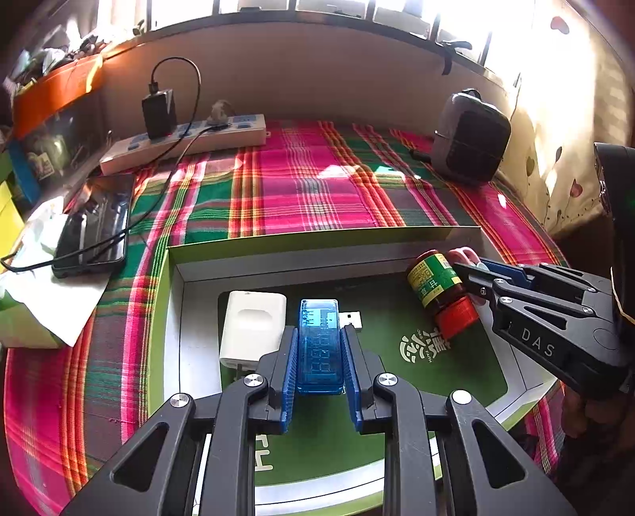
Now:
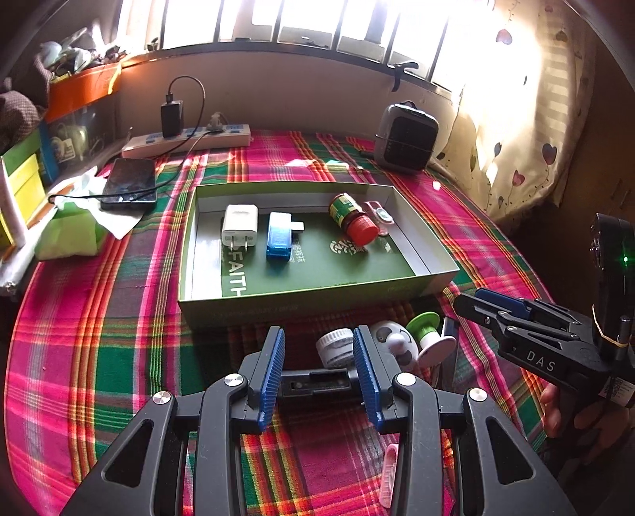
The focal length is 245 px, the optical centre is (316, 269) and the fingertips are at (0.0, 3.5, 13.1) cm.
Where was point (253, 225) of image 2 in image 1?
[275, 338]
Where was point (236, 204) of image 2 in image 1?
[246, 279]
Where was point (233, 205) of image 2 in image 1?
[241, 291]
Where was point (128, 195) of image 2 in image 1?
[86, 252]
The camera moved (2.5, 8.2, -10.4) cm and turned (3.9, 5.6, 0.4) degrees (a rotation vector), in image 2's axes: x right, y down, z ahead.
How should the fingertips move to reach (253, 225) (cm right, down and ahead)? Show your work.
Same point in image 1: (275, 338)
Lens distortion: small
Without the rotation = (275, 338) rotated by (-3.9, -5.6, -0.4) degrees = (249, 359)
Parallax in y = 359 − 225 = 134 px
Pixels from centre = 359 − 269 = 90 px
Depth = (focal length × move down − pixels from centre × move ahead) ÷ parallax = (245 × 8.2 − 90 × (-10.4)) ÷ 134 = (2009 − (-936)) ÷ 134 = 2945 ÷ 134 = 22.0 cm
Right of the camera ≈ -5.9 cm
Down from the camera ≈ -4.2 cm
Offset = (right, down, depth) − fingertips = (-5.9, -4.2, 22.0) − (0.0, 3.5, 13.1) = (-5.9, -7.7, 8.9) cm
Between the fingers? no
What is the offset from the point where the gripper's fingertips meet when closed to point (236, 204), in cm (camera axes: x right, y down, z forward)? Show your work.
Same point in image 1: (246, 279)
Lens distortion: small
Without the rotation = (246, 279) rotated by (-3.9, -5.6, -0.4) degrees = (219, 297)
Parallax in y = 297 − 204 = 93 px
Pixels from centre = 297 − 269 = 28 px
Depth = (focal length × move down − pixels from centre × move ahead) ÷ parallax = (245 × 8.2 − 28 × (-10.4)) ÷ 93 = (2009 − (-291.2)) ÷ 93 = 2300.2 ÷ 93 = 24.7 cm
Right of the camera ≈ -8.6 cm
Down from the camera ≈ -7.1 cm
Offset = (right, down, depth) − fingertips = (-8.6, -7.1, 24.7) − (0.0, 3.5, 13.1) = (-8.6, -10.6, 11.6) cm
Between the fingers? no
